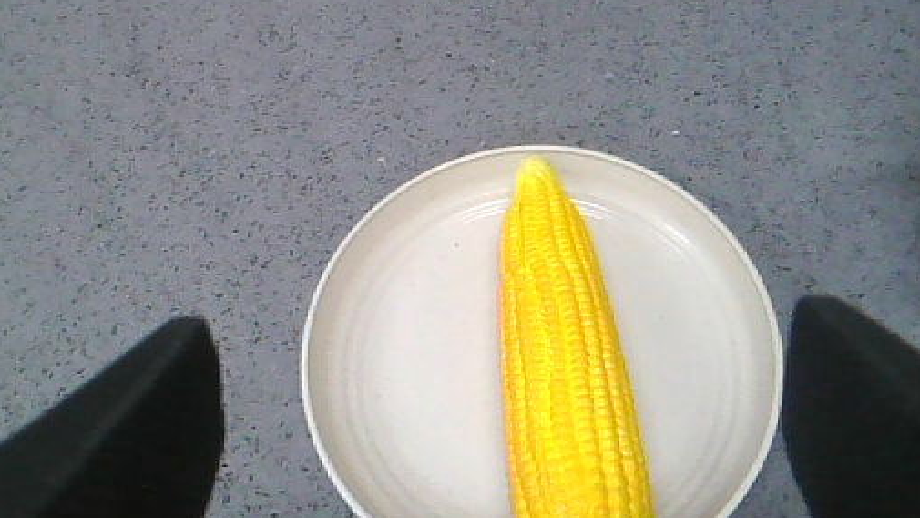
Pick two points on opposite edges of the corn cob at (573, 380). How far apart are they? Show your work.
Actual size ~ 4.7 cm
Endpoints: (504, 393), (625, 372)
Apparent size = sqrt((625 - 504)**2 + (393 - 372)**2) = 123 px
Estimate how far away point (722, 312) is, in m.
0.393
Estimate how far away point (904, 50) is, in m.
0.502
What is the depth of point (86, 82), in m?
0.505
